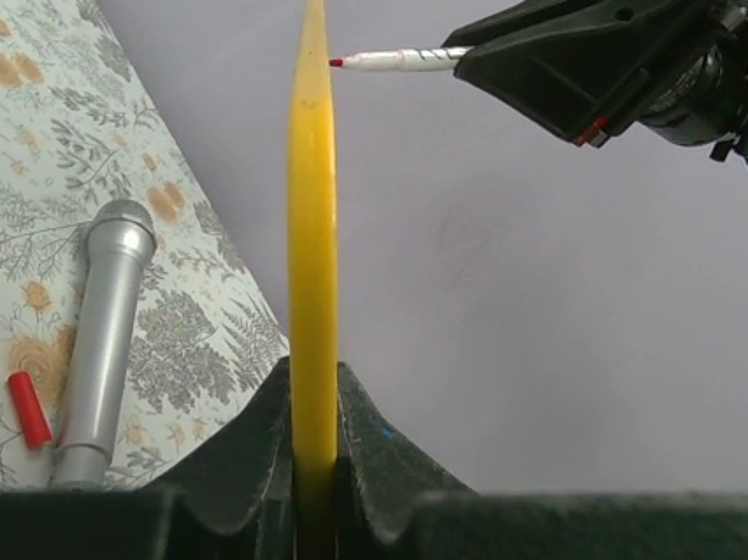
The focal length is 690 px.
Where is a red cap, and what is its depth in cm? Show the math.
Location: (30, 415)
Opposite edges: (15, 372), (41, 445)
Size in the image = sqrt((41 - 15)^2 + (445 - 372)^2) = 77 px
Actual size: about 4.3 cm
Distance = focal length * actual size / size in the image = 690 * 4.3 / 77 = 38.5 cm
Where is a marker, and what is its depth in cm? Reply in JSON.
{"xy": [432, 57], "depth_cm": 31.2}
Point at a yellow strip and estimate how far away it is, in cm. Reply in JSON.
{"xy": [311, 195], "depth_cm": 8.4}
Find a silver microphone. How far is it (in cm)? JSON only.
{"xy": [120, 241], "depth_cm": 47.6}
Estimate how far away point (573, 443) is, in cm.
71.4
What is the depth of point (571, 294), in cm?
70.4
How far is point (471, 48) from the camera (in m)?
0.317
